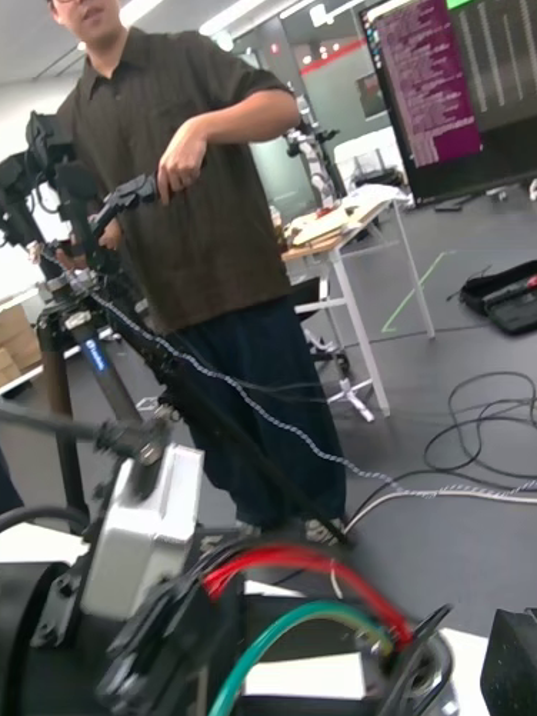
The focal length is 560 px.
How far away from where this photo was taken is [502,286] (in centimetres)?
280.8

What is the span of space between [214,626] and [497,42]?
175.5 centimetres

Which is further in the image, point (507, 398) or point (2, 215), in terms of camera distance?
point (507, 398)

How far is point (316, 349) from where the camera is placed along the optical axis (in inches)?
104.79

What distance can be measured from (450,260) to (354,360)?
4.102 ft

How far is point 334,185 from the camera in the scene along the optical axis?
459.3 centimetres

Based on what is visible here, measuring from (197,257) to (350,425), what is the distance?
3.762ft

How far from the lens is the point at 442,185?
5.837 ft

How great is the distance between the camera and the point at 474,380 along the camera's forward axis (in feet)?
7.227

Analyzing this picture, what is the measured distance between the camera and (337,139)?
485.3 centimetres

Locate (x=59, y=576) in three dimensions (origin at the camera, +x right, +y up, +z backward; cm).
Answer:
(-8.1, -8.4, -21.3)

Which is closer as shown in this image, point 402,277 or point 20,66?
point 402,277

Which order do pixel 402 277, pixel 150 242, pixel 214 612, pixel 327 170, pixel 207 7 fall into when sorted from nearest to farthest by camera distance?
pixel 214 612, pixel 150 242, pixel 402 277, pixel 327 170, pixel 207 7

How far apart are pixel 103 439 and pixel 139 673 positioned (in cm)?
6.7

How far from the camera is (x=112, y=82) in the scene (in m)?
1.259

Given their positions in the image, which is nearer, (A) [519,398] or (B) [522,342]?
(A) [519,398]

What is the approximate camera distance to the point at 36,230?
94.0 centimetres

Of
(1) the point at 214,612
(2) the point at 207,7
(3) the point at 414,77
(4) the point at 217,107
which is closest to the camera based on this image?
(1) the point at 214,612

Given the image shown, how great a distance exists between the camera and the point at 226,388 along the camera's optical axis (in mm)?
1422

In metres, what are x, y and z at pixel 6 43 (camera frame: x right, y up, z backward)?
(-2.085, 2.507, -4.321)

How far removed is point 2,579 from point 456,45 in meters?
1.746

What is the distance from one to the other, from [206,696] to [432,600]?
1353 mm

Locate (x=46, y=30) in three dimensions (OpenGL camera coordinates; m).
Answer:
(-1.768, 2.611, -4.339)
